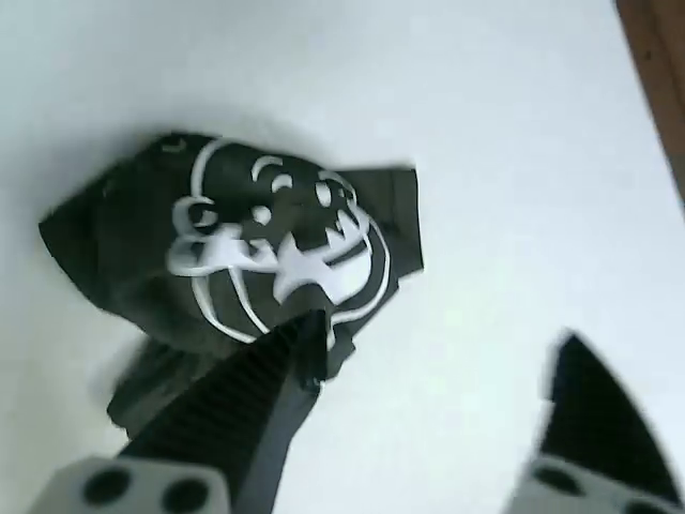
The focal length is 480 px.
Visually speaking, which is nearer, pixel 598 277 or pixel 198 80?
pixel 198 80

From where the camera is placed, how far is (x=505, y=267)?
0.355 meters

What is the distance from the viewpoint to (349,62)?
1.050 feet

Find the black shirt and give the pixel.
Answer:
[162,246]

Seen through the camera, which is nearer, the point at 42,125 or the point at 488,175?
the point at 42,125

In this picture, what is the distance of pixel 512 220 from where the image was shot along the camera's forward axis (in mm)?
355

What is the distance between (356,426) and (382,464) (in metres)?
0.033

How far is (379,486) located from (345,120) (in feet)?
0.812

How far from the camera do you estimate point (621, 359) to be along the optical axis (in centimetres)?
39.0

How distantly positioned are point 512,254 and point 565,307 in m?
0.064

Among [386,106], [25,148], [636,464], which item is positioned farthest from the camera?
[386,106]

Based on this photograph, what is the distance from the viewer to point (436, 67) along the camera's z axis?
0.335 meters

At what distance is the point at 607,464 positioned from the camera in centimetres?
7.9

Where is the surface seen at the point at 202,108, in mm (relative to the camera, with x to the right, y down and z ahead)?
(-80, -85, 292)

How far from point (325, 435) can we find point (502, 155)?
230 millimetres

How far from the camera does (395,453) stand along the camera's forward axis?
1.097 feet

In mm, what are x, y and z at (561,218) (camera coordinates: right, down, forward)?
(169, -23, 368)

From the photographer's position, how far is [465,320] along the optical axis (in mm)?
347
